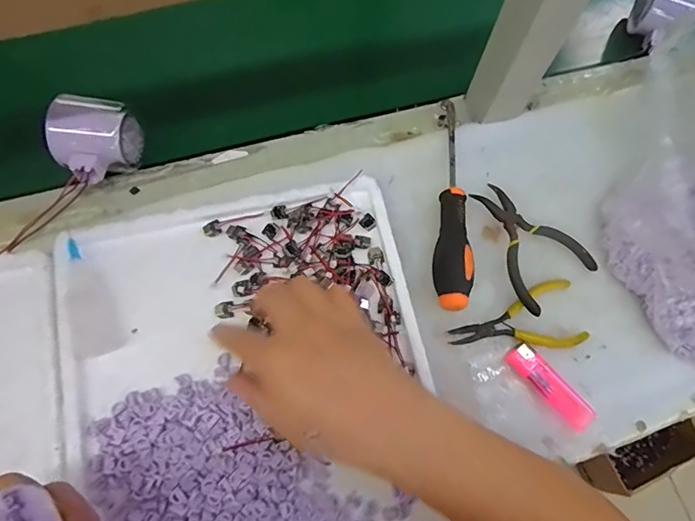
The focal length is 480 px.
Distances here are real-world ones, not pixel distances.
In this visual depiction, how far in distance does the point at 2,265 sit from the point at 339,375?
0.909 ft

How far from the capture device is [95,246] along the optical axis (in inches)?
15.12

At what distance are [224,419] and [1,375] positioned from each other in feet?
0.53

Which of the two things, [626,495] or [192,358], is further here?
[626,495]

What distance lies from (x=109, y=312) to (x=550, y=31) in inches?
15.15

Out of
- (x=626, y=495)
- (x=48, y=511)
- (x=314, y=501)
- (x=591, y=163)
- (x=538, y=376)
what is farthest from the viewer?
(x=626, y=495)

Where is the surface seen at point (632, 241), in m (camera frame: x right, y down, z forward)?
(0.245, -0.017, 0.392)

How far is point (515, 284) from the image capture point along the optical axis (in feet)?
1.27

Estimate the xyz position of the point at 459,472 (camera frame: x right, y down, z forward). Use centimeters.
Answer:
(6.7, 12.5, 27.9)

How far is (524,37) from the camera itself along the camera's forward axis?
1.124 feet

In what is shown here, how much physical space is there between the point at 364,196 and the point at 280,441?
0.20 metres

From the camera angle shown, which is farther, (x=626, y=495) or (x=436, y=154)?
(x=626, y=495)

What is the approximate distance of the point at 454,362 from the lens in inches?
14.95

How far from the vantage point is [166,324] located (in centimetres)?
37.4

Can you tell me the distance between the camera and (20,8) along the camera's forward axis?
0.27 meters

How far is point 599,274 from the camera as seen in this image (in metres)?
0.40

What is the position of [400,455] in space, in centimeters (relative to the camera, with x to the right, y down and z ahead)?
(3.2, 11.6, 28.5)

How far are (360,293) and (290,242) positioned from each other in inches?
2.68

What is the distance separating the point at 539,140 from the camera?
1.447ft

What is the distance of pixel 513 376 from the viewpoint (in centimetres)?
37.2

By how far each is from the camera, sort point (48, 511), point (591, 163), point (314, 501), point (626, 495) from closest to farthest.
1. point (48, 511)
2. point (314, 501)
3. point (591, 163)
4. point (626, 495)

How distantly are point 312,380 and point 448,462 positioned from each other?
95 millimetres

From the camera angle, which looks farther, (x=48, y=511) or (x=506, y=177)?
(x=506, y=177)
